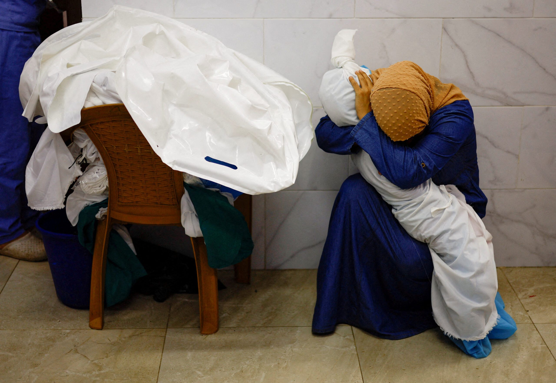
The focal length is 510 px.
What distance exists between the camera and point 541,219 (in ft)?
7.16

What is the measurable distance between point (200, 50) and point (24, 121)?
881 mm

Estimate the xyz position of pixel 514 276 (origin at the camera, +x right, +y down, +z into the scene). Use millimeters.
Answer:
(1011, 362, 2168)

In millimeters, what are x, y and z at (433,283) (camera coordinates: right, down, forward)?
(517, 306, 1685)

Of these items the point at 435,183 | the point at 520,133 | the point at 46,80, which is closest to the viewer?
the point at 46,80

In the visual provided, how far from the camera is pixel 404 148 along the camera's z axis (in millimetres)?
1566

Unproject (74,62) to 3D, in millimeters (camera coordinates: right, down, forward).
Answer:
(-647, -409, 1608)

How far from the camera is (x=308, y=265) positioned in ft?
7.32

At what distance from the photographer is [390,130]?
1.51 m

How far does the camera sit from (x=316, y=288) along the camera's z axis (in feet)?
6.80

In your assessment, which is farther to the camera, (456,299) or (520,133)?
(520,133)

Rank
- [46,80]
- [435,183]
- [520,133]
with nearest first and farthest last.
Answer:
[46,80] → [435,183] → [520,133]

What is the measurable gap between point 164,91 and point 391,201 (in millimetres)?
797

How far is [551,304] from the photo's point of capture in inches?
76.7

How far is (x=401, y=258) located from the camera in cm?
170

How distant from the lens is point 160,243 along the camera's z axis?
7.27 feet

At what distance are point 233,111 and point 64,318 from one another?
1.02 m

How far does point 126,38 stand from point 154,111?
413mm

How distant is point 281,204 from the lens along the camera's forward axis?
213 cm

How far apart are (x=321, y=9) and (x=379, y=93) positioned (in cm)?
60

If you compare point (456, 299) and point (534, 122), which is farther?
point (534, 122)

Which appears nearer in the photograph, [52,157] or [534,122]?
[52,157]

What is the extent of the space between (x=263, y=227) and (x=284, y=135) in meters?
0.72
